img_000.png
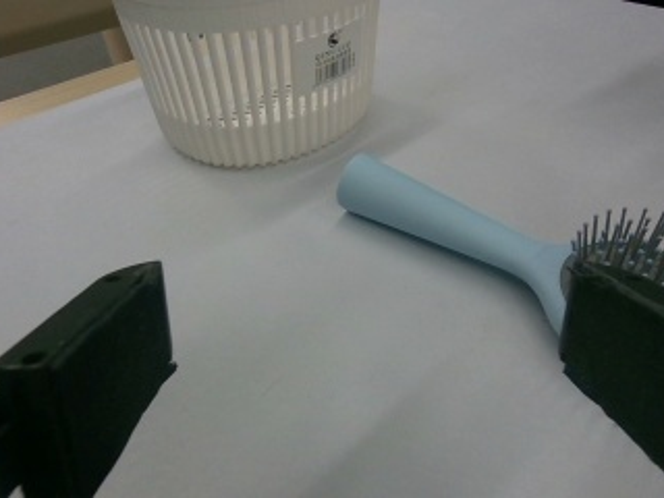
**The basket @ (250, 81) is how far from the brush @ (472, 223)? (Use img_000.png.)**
13.2 cm

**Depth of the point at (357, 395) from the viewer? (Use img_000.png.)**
17.4 cm

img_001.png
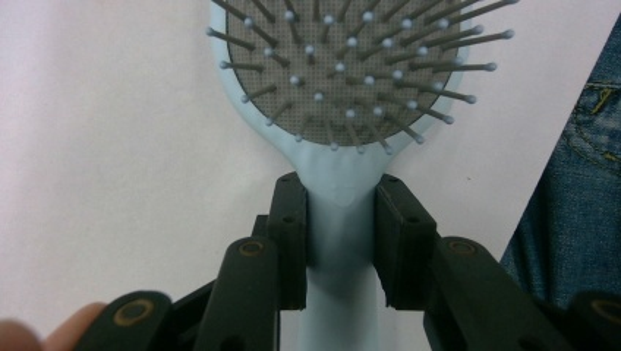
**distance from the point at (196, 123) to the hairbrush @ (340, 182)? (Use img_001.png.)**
5.9 cm

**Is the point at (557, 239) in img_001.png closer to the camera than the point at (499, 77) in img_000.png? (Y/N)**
Y

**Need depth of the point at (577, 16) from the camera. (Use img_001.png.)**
9.9 cm

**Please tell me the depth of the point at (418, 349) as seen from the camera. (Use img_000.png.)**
18.8 cm

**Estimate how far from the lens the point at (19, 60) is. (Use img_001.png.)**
11.4 cm

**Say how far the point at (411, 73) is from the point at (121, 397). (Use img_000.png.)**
37.0 cm

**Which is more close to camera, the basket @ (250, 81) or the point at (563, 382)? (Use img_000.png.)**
The point at (563, 382)

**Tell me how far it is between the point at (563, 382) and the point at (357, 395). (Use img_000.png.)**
8.2 cm

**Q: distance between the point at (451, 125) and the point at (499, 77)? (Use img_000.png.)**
9.3 cm

